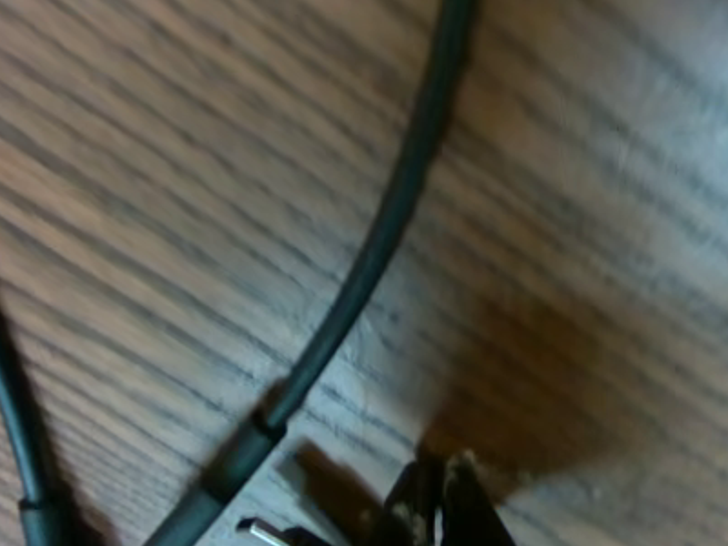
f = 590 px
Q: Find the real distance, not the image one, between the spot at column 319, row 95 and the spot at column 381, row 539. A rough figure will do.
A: Around 6 cm.
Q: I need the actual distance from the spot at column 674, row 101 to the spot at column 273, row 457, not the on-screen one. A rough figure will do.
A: Around 8 cm.
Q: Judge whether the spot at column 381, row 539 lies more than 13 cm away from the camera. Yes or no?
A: No.
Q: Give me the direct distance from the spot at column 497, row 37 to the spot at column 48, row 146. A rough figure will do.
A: Around 7 cm.
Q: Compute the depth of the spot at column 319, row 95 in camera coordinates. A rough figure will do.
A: Around 8 cm.
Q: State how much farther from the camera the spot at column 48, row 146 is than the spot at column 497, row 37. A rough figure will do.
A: Around 2 cm.
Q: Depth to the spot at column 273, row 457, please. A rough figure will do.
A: Around 10 cm.
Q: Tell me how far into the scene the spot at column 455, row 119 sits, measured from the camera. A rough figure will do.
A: Around 8 cm.
